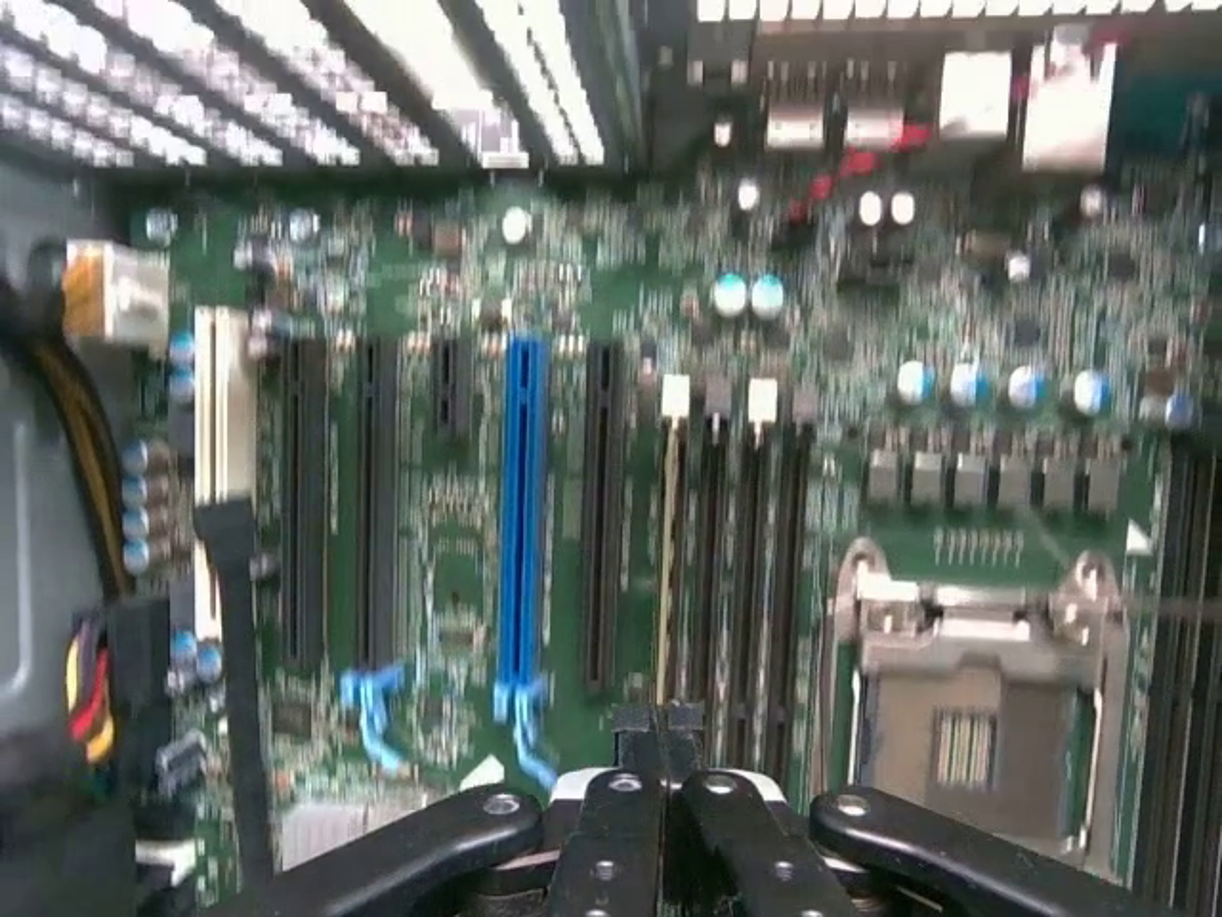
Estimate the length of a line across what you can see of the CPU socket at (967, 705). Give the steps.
Actual span ≈ 7.4 cm
Opposite edges: (829, 697), (1124, 715)
Span in pixels = √((1124 - 829)² + (715 - 697)²) = 296 px
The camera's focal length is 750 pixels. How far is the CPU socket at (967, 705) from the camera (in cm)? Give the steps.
Distance from the camera = focal length · actual span / span in pixels = 750 · 7.4 / 296 = 18.8 cm
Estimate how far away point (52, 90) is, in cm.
15.1
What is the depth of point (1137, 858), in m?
0.19
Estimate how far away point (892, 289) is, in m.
0.19
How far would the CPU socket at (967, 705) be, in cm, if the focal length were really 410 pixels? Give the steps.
Distance from the camera = focal length · actual span / span in pixels = 410 · 7.4 / 296 = 10.2 cm
